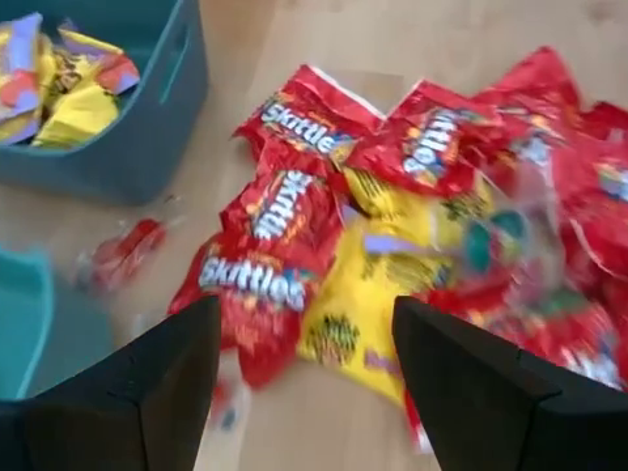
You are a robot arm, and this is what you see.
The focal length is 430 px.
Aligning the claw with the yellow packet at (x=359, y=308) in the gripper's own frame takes 2.9 cm to the right and 4.5 cm down.
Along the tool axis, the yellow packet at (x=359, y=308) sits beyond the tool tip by 8.5 cm.
